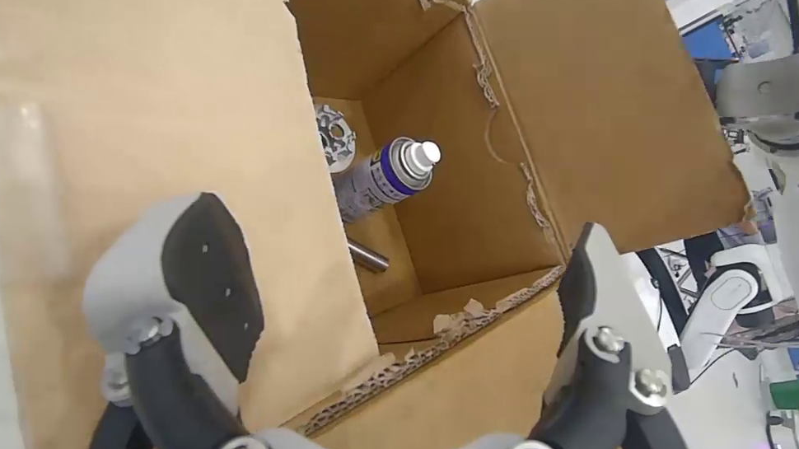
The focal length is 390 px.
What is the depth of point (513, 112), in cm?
32.5
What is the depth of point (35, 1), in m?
0.113
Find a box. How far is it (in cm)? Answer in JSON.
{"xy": [161, 37], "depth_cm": 13.8}
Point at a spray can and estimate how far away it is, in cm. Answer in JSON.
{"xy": [394, 173], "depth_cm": 29.4}
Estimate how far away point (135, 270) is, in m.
0.075
